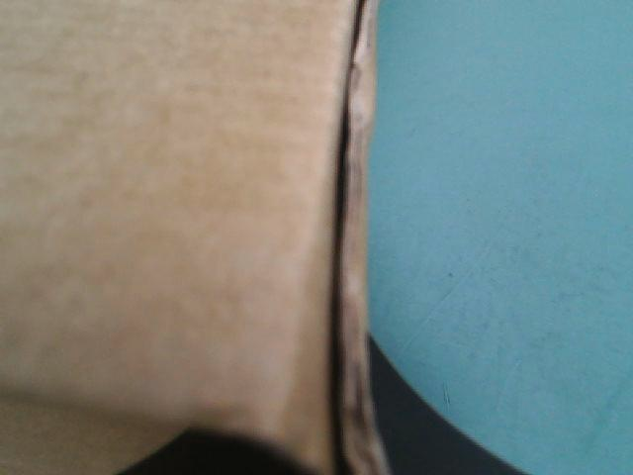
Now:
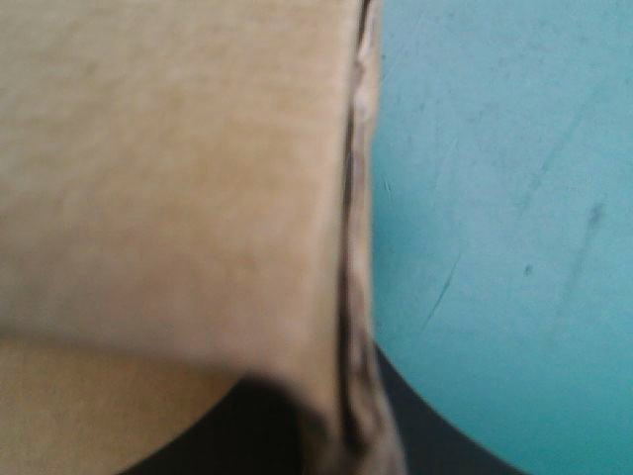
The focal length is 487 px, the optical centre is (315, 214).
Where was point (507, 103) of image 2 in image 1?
[559, 329]
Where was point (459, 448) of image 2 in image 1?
on the gripper
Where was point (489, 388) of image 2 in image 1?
out of view
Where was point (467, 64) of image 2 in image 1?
[520, 288]
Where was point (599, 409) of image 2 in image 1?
out of view
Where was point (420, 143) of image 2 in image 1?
[475, 355]
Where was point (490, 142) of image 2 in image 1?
[543, 365]
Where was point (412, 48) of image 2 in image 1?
[470, 267]
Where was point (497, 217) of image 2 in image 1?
[551, 445]
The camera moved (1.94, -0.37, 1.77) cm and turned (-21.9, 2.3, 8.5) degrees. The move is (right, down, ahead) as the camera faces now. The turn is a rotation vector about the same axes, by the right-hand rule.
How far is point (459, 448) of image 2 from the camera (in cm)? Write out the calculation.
Match in image 1: it moves with the camera, so can't triangulate
Depth by eye ~ 6.6 cm
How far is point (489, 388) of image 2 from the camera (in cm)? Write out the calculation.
Match in image 1: out of view, so can't triangulate
Depth by eye ~ 22.8 cm
